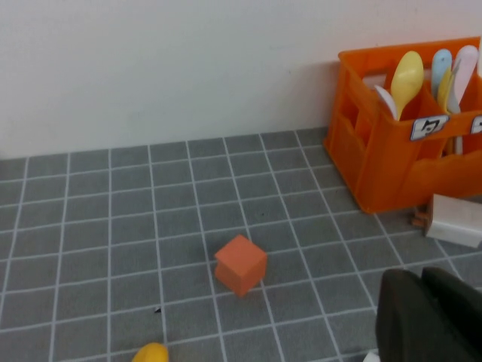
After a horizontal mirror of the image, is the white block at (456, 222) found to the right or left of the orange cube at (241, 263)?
left
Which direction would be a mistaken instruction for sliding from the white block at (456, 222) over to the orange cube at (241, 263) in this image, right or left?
right
